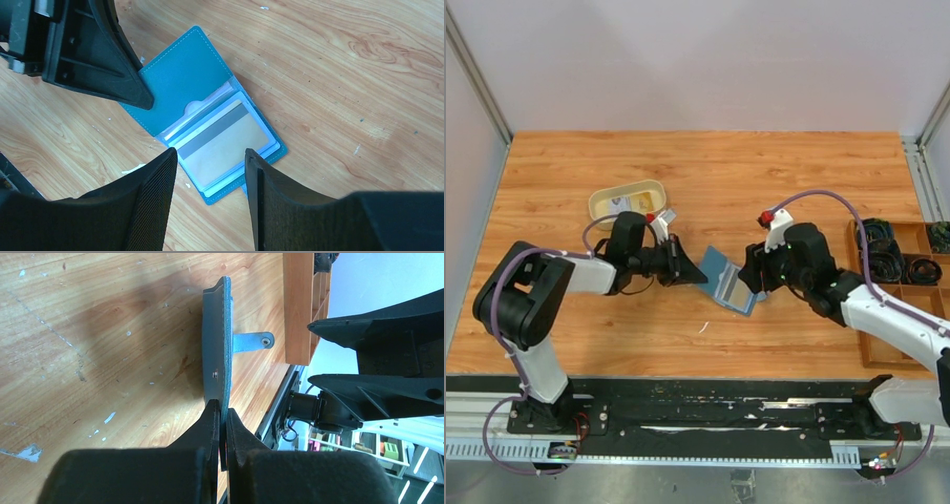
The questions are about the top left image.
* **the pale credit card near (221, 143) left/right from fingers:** 0.008 metres to the right.
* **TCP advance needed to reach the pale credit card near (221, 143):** 0.054 metres.
